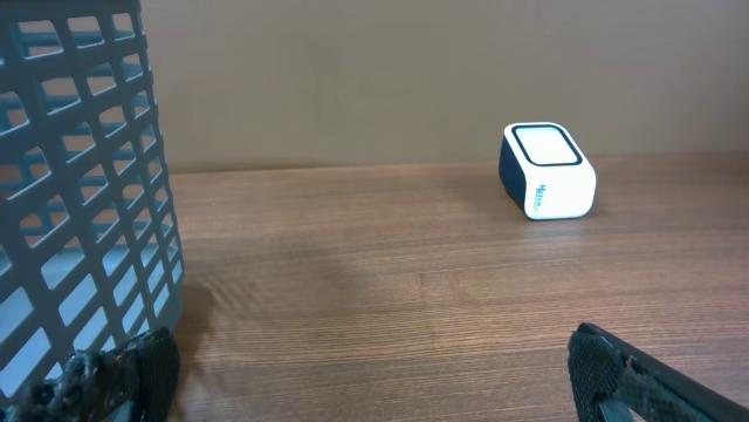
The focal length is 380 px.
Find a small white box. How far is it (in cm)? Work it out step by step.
Location: (547, 175)
Edge pixels: (499, 170), (593, 170)
Apparent size = 593 - 499 = 94 px
Actual size ~ 12.0 cm
Depth = focal length * actual size / apparent size = 380 * 12.0 / 94 = 48.5 cm
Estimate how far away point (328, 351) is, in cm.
30.5
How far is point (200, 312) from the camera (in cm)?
34.3
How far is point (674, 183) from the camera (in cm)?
56.0
